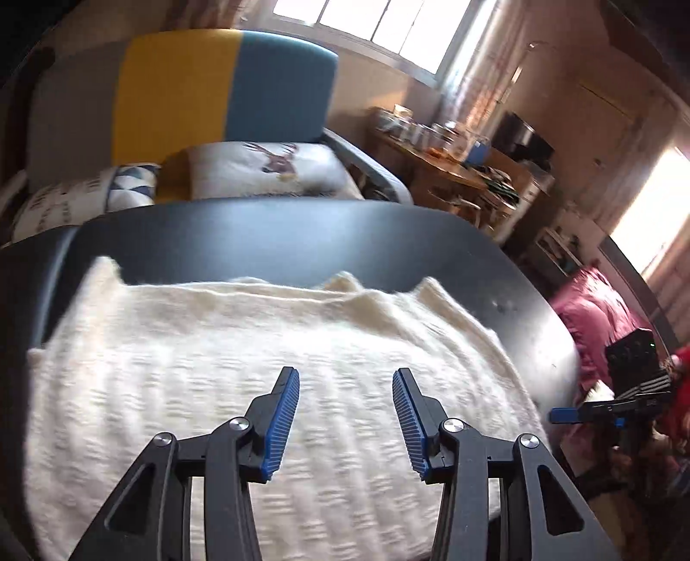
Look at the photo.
pixel (290, 239) z distance from camera: 31.7cm
farther object (pixel (299, 221) | pixel (442, 432)): pixel (299, 221)
farther from viewpoint pixel (165, 188) vs pixel (534, 189): pixel (534, 189)
depth of pixel (432, 323): 26.0cm
range to pixel (387, 409): 18.5cm
